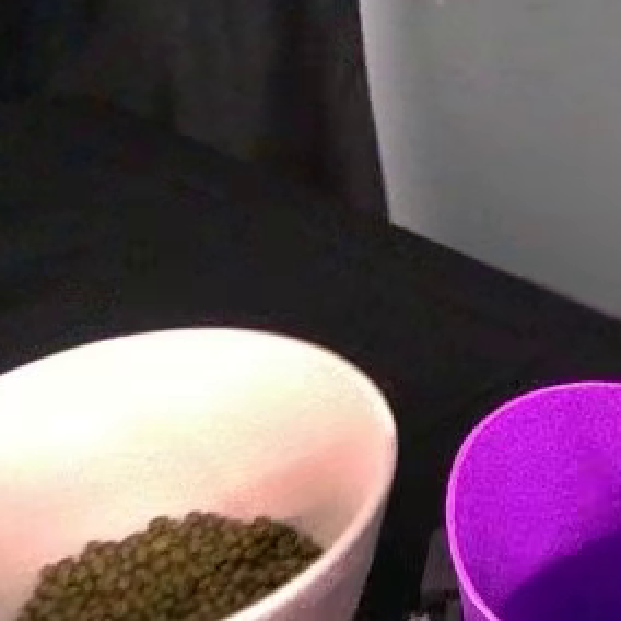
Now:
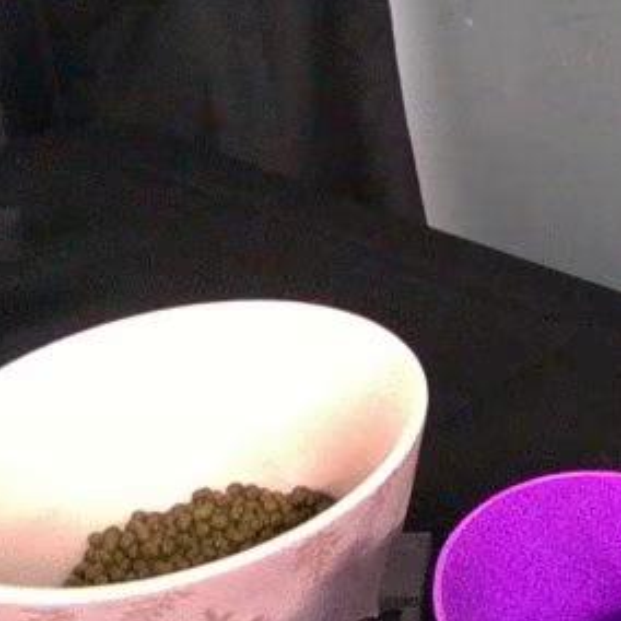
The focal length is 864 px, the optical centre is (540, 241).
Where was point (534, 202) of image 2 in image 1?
[499, 189]
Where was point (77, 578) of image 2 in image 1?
[28, 616]
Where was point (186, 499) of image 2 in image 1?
[143, 529]
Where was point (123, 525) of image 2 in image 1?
[77, 558]
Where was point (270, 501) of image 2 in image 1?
[230, 532]
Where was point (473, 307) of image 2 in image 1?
[438, 316]
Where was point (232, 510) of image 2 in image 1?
[192, 542]
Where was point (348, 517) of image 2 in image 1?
[313, 584]
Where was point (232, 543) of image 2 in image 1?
[191, 581]
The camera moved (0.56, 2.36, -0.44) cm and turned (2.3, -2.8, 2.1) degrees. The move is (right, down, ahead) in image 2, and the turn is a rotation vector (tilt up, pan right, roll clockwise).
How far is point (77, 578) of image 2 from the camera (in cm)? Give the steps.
Same point in image 1: (28, 616)
Lens distortion: too large to triangulate
Depth by eye ≈ 25.5 cm
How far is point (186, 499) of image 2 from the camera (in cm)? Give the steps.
Same point in image 1: (143, 529)
Lens distortion: small
Corrected for the turn = (143, 529) rotated by (-2.3, 2.8, -2.1) degrees = (199, 575)
Shift in y = 575 - 499 = 76 px
Pixels from centre = 575 - 241 = 334 px
Depth = (focal length · move down - pixels from centre · move ahead) / shift = (864 · 2.36 - 334 · (-0.44)) / 76 = (2039.04 - (-146.96)) / 76 = 2186 / 76 = 28.8 cm
